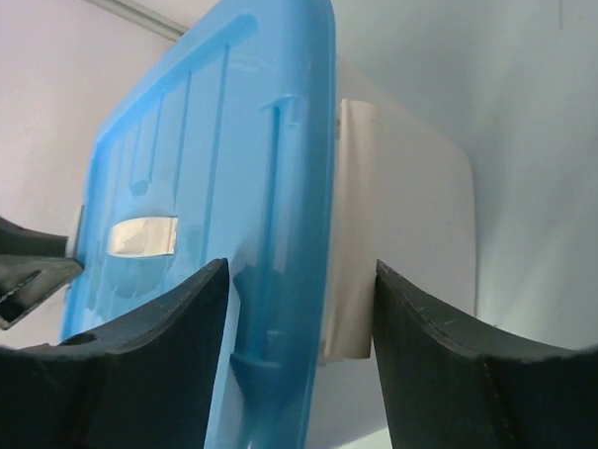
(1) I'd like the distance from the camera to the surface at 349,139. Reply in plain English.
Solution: The camera is 13.6 cm from the surface at 349,139.
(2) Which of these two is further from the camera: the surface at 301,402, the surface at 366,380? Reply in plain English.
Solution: Farther: the surface at 366,380
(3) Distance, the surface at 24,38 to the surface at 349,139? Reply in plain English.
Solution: Roughly 76.5 cm in a straight line.
